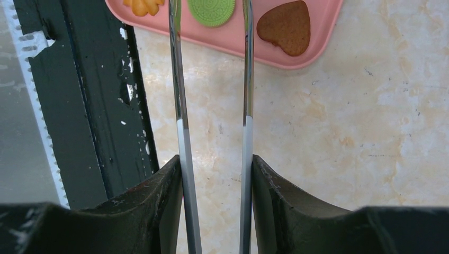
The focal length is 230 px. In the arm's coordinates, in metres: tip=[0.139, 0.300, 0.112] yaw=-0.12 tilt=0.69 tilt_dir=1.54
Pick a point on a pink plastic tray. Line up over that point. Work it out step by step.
Pink plastic tray: pixel (222, 38)
Spot straight below the gripper: (227, 131)
Error right in the image ≈ -0.005 m
Error up in the image ≈ 0.094 m
Image right, in the arm's axes = (cos(yaw), sin(yaw)) = (cos(-0.12), sin(-0.12)) = (0.993, -0.120)
Image up, in the arm's axes = (-sin(yaw), cos(yaw)) = (0.120, 0.993)
Move = error right * image right + error up * image up = -0.005 * (0.993, -0.120) + 0.094 * (0.120, 0.993) = (0.006, 0.094) m
Goal = tip + move = (0.139, 0.300) + (0.006, 0.094) = (0.145, 0.394) m
Length of the move = sqrt(0.006^2 + 0.094^2) = 0.094 m
Lined up to begin with (within 0.02 m)? 0.094 >= 0.02, so no
